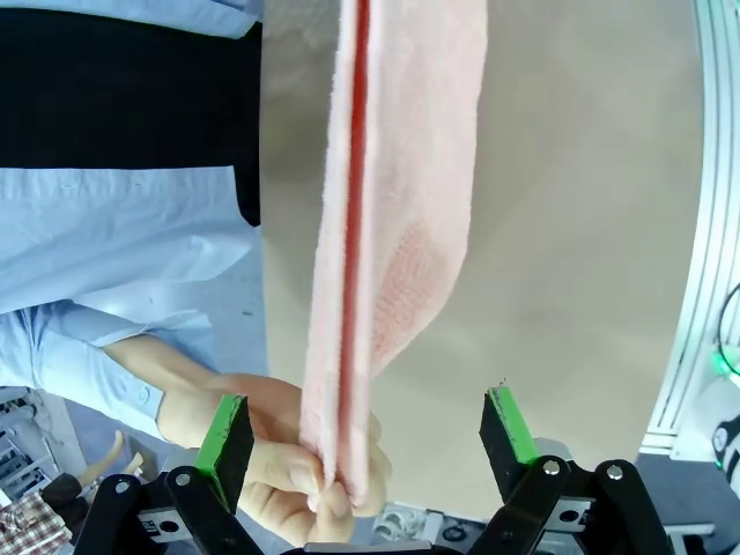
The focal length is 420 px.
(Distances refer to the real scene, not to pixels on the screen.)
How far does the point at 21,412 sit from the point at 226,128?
4143 mm

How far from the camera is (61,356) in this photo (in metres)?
0.314

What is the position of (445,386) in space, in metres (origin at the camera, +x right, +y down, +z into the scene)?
(0.109, 0.144, 0.570)

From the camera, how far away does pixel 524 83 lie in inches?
17.15

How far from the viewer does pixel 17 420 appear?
3.103 metres

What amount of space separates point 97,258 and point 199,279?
0.139 m

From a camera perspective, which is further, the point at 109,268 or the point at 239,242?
the point at 239,242

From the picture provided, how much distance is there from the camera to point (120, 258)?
41.1 centimetres

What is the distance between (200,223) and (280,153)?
15.1 cm

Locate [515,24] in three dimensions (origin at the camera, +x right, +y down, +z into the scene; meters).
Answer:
(0.178, -0.314, 0.418)

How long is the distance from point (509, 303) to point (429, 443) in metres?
0.251

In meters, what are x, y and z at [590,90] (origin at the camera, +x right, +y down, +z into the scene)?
(0.263, -0.229, 0.411)

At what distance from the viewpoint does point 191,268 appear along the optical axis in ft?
1.578

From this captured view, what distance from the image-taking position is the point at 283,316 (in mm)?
627

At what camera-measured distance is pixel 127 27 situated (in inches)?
13.77

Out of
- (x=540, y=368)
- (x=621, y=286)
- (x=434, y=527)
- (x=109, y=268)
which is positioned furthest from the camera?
(x=434, y=527)

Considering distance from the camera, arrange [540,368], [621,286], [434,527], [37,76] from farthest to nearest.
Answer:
[434,527] > [540,368] > [621,286] > [37,76]

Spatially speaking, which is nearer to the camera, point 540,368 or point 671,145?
point 671,145

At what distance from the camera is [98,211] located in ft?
1.250

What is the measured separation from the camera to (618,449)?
50.4cm

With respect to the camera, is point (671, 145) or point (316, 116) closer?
point (671, 145)

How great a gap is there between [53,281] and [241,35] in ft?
1.294

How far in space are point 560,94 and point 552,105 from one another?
0.060 feet
